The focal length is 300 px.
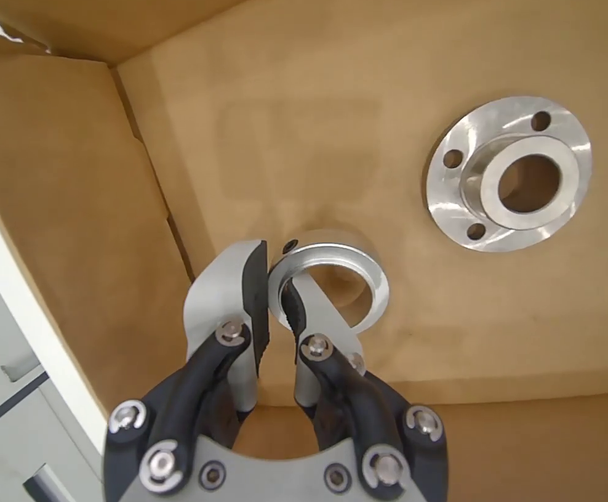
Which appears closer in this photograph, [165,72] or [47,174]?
[47,174]

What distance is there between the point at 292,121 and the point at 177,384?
10.8 centimetres

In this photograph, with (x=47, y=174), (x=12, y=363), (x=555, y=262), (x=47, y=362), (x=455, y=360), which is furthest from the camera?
(x=12, y=363)

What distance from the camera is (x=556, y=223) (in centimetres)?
11.3

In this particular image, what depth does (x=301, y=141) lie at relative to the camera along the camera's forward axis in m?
0.128

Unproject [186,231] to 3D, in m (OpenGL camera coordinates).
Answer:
(-0.061, 0.010, -0.148)

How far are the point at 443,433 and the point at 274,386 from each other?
11.8 cm

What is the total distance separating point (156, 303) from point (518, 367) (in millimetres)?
177

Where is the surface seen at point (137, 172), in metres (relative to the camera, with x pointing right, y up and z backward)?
(-0.078, 0.037, -0.131)

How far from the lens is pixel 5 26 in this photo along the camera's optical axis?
0.093 metres

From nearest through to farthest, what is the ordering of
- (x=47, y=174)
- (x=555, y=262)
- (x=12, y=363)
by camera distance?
(x=47, y=174)
(x=555, y=262)
(x=12, y=363)

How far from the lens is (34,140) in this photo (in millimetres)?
95

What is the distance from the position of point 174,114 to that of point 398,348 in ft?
0.511

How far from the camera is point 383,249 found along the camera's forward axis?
136 millimetres

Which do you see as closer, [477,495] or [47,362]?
[477,495]

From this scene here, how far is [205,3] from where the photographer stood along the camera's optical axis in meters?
0.114

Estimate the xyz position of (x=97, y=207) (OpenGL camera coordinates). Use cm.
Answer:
(-8.5, 1.8, -11.3)

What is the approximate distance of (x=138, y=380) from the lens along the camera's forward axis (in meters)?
0.119

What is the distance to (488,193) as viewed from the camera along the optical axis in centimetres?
10.2

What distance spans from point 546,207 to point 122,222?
0.160 metres

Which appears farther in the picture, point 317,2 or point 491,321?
point 491,321

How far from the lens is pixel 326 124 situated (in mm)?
124

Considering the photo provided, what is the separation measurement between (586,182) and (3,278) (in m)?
0.337
